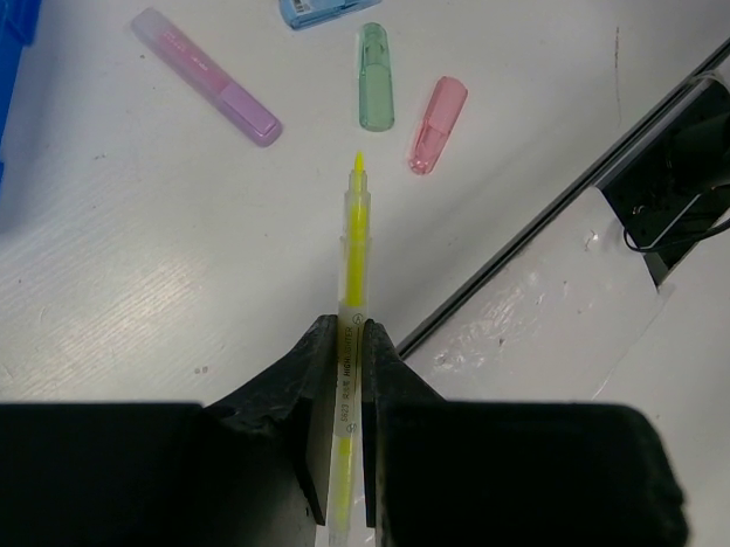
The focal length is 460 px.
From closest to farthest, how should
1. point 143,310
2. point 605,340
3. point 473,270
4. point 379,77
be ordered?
point 143,310 < point 379,77 < point 473,270 < point 605,340

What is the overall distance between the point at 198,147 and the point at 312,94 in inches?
3.77

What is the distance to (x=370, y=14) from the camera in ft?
1.213

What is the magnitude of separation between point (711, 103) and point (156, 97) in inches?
20.42

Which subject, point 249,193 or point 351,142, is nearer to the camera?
point 249,193

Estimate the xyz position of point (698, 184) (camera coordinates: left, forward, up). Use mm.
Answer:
(-311, 422, 84)

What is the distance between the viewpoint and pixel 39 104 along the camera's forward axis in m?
0.299

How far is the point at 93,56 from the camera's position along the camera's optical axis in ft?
1.017

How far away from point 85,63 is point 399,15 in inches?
9.36

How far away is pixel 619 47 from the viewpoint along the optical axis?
1.453 ft

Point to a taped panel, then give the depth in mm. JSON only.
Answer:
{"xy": [603, 297], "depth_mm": 416}

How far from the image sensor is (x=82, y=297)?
300 mm

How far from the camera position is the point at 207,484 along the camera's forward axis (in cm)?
3.7

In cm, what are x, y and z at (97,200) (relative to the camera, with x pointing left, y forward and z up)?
(17.9, 30.6, 4.9)

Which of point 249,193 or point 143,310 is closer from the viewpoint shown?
point 143,310

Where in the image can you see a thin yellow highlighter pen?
[358, 243]

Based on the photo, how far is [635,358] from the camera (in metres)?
0.430

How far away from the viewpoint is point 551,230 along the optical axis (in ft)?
1.322

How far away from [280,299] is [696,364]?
1.371 feet
